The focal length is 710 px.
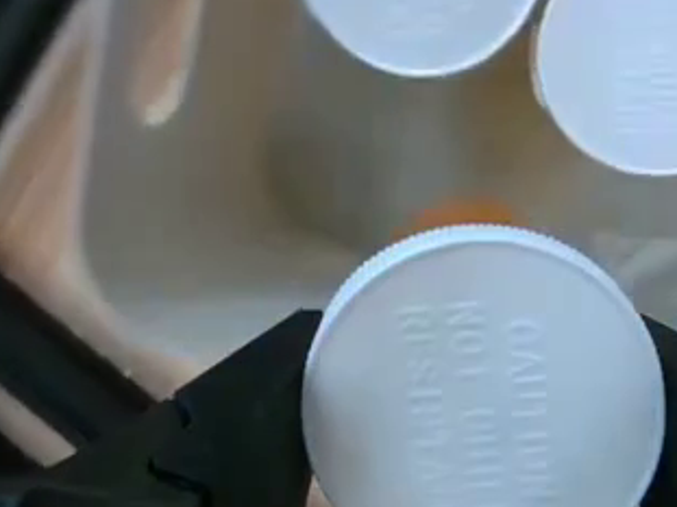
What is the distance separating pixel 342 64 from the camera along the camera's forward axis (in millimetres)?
205

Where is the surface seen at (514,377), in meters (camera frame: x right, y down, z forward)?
(0.023, 0.016, 0.090)

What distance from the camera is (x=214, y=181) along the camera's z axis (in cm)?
21.9

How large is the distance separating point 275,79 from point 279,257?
0.178 feet

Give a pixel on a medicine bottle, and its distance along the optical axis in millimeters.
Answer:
(484, 401), 91 millimeters

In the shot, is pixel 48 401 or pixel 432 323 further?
pixel 48 401

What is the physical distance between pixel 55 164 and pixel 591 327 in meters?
0.199

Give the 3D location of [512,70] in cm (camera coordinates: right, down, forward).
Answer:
(4.9, -5.1, 19.1)

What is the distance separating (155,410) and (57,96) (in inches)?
7.25

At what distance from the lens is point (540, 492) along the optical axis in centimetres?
9.2

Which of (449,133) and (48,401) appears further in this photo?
(48,401)

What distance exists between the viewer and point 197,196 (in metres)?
0.217

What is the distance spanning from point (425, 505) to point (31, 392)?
188mm

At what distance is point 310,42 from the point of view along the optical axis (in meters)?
0.206

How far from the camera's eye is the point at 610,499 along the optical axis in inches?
3.59

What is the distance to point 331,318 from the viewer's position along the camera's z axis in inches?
3.62

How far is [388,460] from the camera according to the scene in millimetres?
93

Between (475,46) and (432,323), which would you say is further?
(475,46)
